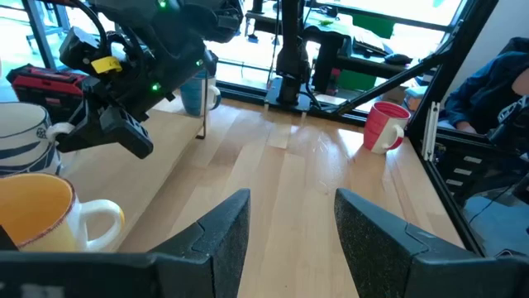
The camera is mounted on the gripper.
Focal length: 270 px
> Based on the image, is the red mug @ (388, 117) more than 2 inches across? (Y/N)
Y
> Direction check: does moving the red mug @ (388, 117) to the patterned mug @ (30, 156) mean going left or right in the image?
left
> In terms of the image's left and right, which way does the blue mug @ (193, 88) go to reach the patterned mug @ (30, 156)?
left
